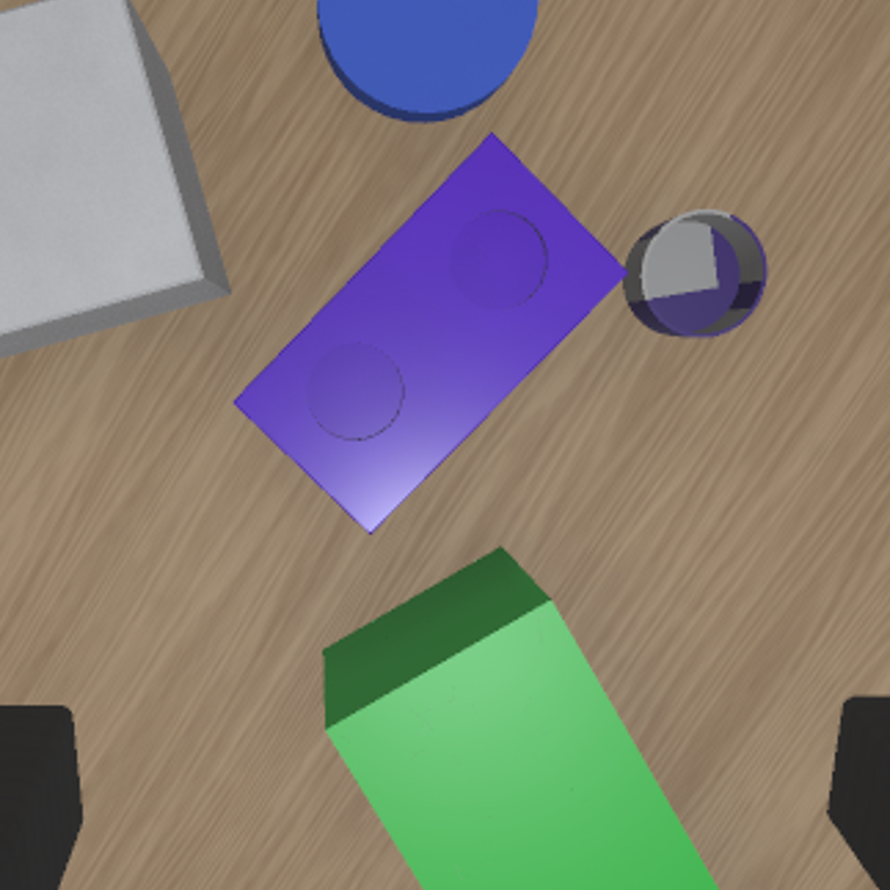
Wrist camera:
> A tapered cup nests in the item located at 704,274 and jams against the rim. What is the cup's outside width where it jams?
1.2 in
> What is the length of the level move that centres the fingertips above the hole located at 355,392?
1.1 in
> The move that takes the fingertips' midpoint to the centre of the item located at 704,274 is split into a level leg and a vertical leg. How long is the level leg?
4.2 in
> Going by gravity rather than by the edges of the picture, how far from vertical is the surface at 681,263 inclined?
90°
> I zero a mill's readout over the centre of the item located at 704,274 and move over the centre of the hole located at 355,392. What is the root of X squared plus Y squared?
3.9 in
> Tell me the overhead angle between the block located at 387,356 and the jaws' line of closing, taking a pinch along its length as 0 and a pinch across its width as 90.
45°
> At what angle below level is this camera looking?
82°
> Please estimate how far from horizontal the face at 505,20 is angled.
0°
